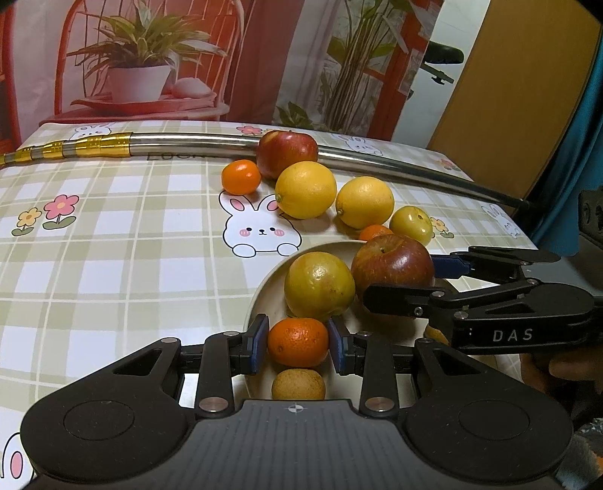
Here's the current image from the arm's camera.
Compute the depth of the plate located at [260, 297] in camera coordinates. (in cm) Roughly is fine. Just the number.
=> 17
Depth estimate for the tangerine located at [297, 341], please. (in cm) Roughly is fine. Just the number.
=> 13
Checking: how far is the surface at [201, 173] from my camera right now (cm)? Roughly is fine. Just the number.
=> 29
Estimate how far from the lens the surface at [257, 217] is. (in cm) Roughly is fine. Just the number.
=> 27
What is the distance between the camera and the surface at [223, 361] (cm)? Roughly is fine. Just the number.
=> 8
Which one is less deep in the scene, the surface at [421, 122] or the surface at [513, 363]?
=> surface at [513, 363]
Please report the distance between the lens and the surface at [277, 191]. (in cm) Roughly is fine. Just the number.
=> 25
